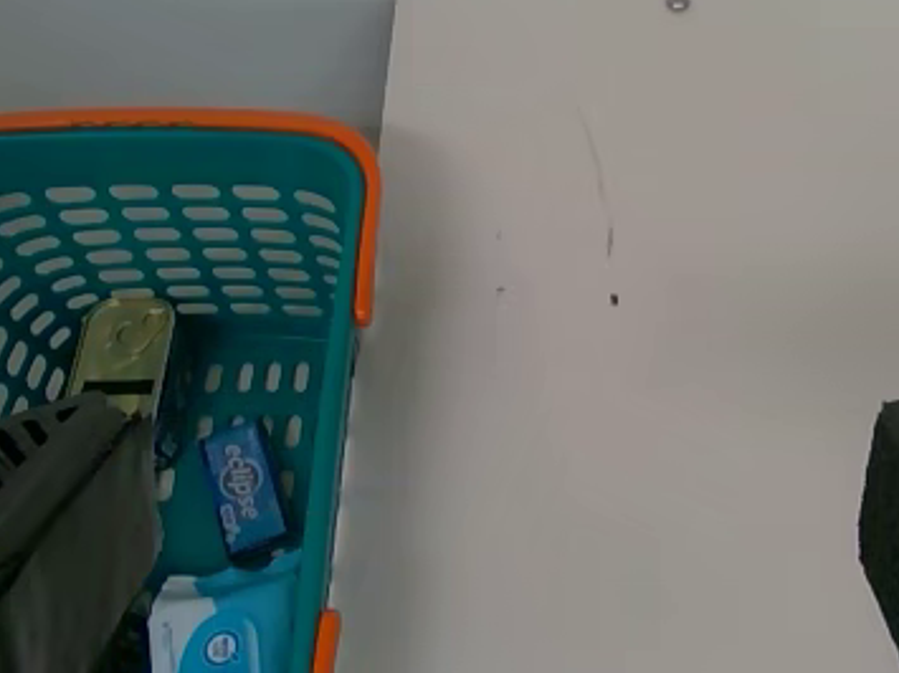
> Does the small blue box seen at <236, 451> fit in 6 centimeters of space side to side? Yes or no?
Yes.
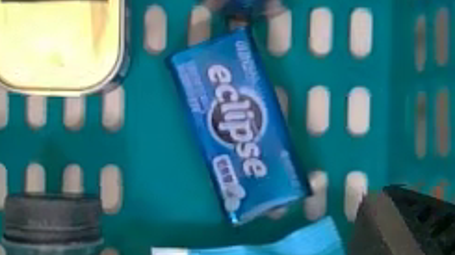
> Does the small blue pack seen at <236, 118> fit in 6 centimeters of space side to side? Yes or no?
Yes.
